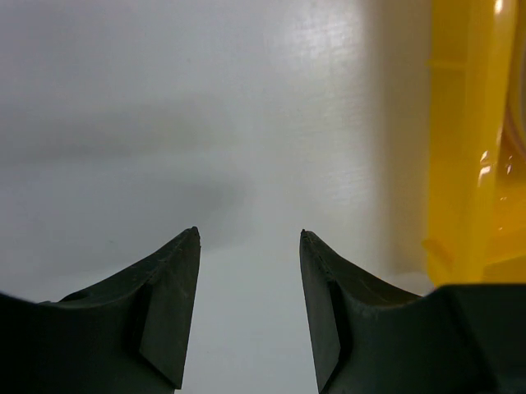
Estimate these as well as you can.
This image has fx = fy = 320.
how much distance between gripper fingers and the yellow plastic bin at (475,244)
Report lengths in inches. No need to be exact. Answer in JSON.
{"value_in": 5}
